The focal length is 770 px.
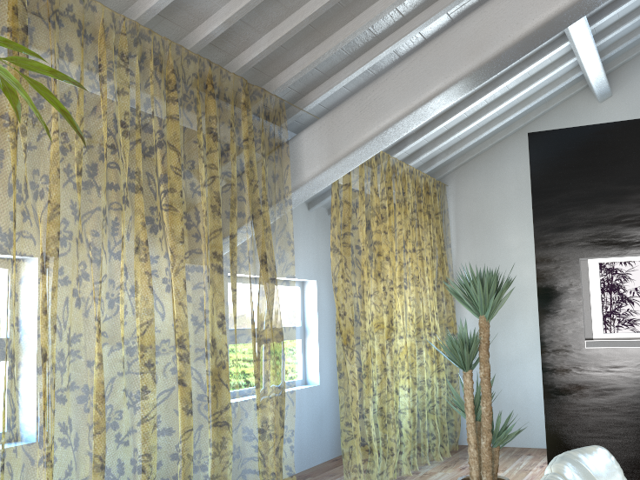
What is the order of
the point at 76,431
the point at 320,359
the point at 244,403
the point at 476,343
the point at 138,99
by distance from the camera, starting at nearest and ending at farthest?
the point at 476,343 < the point at 320,359 < the point at 76,431 < the point at 244,403 < the point at 138,99

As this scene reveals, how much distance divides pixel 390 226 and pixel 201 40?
15.3 m

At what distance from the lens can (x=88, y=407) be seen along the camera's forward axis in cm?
691

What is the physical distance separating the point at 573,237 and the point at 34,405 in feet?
16.5

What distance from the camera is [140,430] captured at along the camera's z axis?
751cm

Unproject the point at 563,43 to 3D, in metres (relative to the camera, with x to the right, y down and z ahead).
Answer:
(1.91, -1.55, 6.04)

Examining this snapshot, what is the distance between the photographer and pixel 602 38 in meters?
6.33

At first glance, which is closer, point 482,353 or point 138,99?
point 482,353

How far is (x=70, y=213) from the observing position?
25.6 ft

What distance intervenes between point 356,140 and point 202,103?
3813 mm

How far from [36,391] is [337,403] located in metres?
2.83

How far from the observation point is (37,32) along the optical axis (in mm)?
7570

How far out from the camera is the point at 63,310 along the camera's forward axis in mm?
7381

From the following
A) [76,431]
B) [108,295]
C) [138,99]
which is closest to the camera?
[76,431]

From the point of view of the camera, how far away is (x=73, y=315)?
699 centimetres

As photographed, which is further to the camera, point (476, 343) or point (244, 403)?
point (244, 403)

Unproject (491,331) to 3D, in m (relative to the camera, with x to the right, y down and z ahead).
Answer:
(1.66, 0.89, 7.47)

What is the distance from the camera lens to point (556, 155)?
5.71 m

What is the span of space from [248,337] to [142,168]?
2.34 m

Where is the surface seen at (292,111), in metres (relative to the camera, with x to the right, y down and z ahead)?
(-0.18, -0.84, 5.08)

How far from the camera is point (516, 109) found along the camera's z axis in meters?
7.02

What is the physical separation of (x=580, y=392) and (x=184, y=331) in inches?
271

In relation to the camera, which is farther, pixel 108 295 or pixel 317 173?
pixel 108 295
